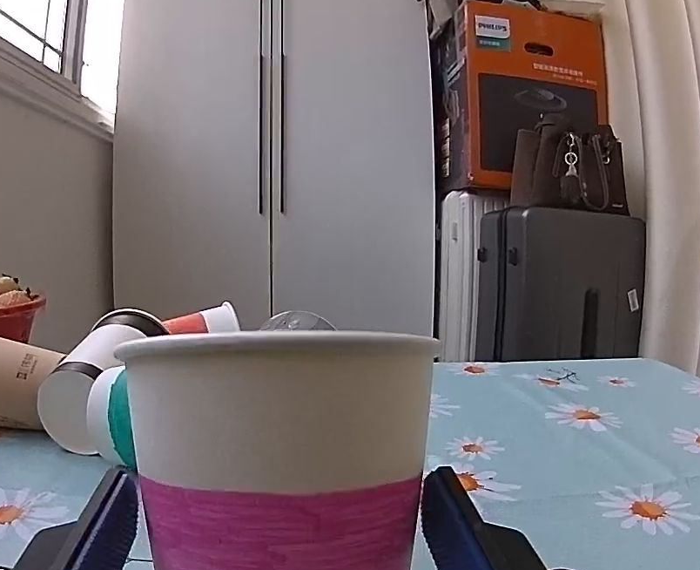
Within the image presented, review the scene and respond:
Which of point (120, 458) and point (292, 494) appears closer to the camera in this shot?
point (292, 494)

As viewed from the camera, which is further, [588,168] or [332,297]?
[332,297]

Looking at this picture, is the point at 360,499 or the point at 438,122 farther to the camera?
the point at 438,122

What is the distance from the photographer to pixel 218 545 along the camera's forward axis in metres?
0.09

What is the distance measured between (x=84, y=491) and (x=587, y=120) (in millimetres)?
1516

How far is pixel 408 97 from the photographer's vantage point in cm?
162.4

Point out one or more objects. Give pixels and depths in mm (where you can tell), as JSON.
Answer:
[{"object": "cabinet", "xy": [271, 126], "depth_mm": 1594}, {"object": "pink band", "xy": [275, 533]}, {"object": "daisy tablecloth", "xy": [687, 556], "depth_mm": 175}]

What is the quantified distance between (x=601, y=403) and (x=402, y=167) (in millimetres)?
1315

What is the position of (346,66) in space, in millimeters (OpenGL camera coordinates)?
(5, 686, -1600)

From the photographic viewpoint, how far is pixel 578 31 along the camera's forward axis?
1343mm

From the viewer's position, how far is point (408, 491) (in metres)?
0.10

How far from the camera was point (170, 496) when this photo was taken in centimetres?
9.2

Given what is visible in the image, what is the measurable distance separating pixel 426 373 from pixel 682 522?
197 mm

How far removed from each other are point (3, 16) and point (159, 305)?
0.99 meters

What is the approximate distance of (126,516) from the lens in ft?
0.32

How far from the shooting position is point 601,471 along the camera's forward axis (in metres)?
0.27

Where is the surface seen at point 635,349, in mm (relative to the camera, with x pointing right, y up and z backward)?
(708, -140, -1192)

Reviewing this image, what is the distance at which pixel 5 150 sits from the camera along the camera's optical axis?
970 mm
